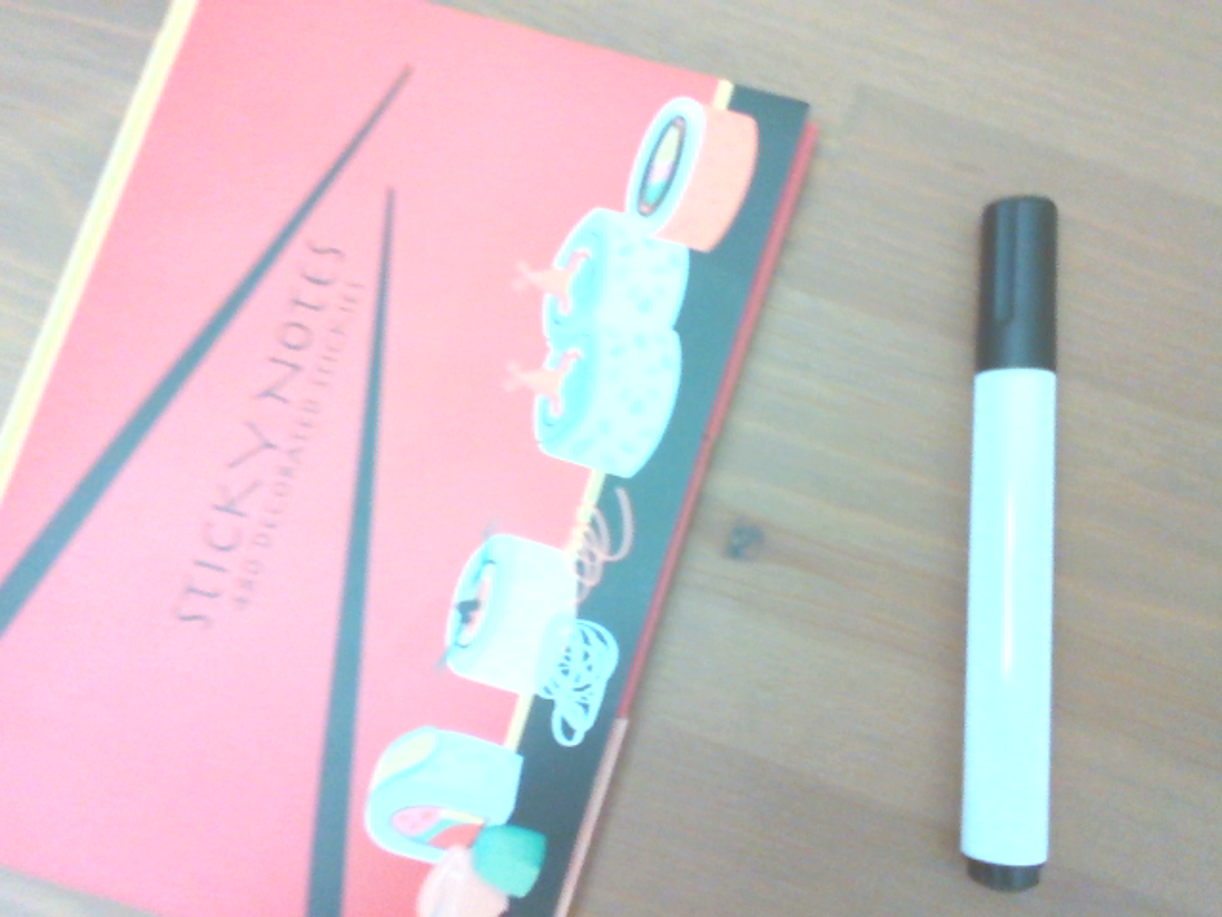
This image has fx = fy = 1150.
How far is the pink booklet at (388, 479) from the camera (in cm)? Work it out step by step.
True size ≈ 13.0 cm
Edge pixels: (34, 366), (674, 571)
Size in pixels = √((674 − 34)² + (571 − 366)²) = 672 px
Distance from the camera = focal length × true size / size in pixels = 1150 × 13.0 / 672 = 22.2 cm
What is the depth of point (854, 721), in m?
0.23
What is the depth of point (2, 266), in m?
0.23
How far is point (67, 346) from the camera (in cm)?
22.6
